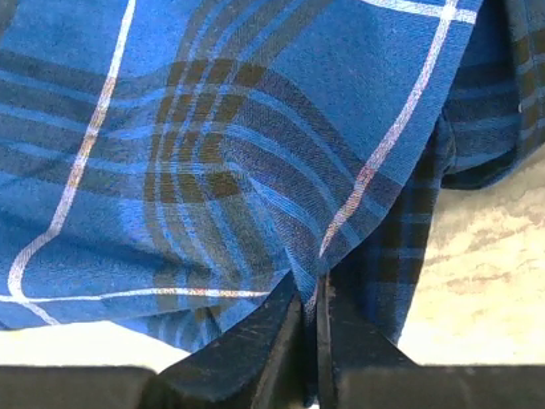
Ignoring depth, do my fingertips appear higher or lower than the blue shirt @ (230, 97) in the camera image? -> lower
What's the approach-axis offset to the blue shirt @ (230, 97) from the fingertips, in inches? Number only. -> 1.7
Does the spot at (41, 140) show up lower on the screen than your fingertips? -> no
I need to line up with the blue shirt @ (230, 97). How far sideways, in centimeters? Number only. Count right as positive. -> -2.5
